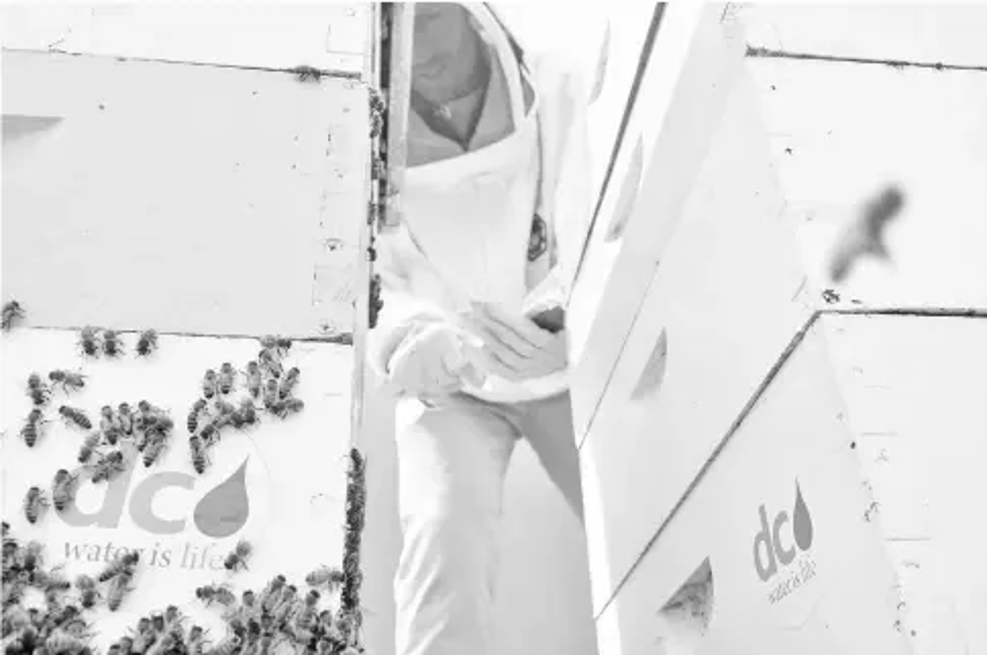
(1) Need the farther of the white trousers and the spot at (x=863, y=376) from the camera.
Solution: the white trousers
(2) The spot at (x=945, y=7) — depth? In meters, please.
Solution: 1.96 meters
(3) How distant is the white trousers @ (x=465, y=513) from the spot at (x=824, y=37)? In meters, please.
Solution: 1.19 meters
(4) The spot at (x=824, y=37) is how far from the camera? In meters, please.
Solution: 1.95 meters
(5) Work out how far the spot at (x=343, y=90) is from the camera's viewpoint. In meters, please.
Solution: 2.08 meters
